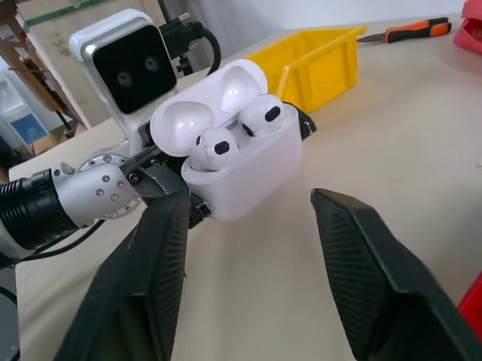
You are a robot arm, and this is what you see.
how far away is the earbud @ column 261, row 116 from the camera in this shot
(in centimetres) Maybe 11.9 centimetres.
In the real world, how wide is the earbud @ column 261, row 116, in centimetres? About 1.9 centimetres across.
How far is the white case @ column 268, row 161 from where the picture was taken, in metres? Approximately 0.122 metres.
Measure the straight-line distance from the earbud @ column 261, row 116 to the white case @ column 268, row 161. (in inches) Somewhere around 0.7 inches.
